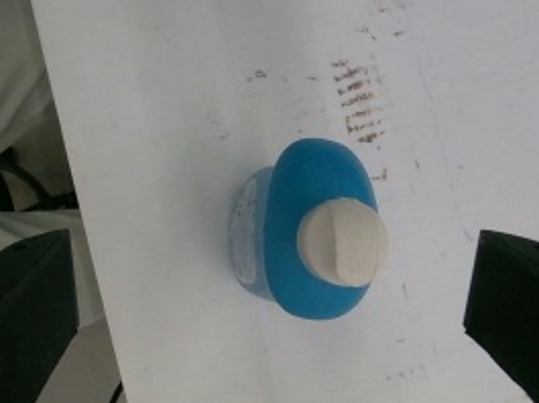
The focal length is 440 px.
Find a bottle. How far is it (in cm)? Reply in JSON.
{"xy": [310, 239], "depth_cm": 16.5}
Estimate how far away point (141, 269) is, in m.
0.34
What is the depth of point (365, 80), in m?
0.37
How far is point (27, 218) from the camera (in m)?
0.52
